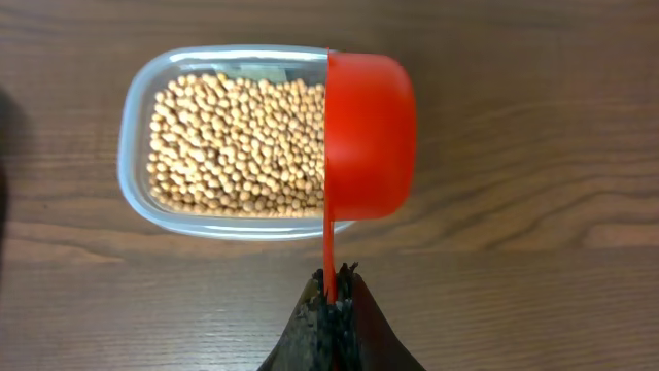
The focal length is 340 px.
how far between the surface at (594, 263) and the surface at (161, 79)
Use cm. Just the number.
34.8
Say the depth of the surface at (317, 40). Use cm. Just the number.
29.4
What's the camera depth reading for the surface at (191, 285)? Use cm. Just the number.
25.9
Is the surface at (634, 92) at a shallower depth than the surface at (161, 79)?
No
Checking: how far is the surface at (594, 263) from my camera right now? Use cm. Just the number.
26.1
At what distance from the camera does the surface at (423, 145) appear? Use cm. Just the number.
27.8
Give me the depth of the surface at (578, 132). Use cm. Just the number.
27.9
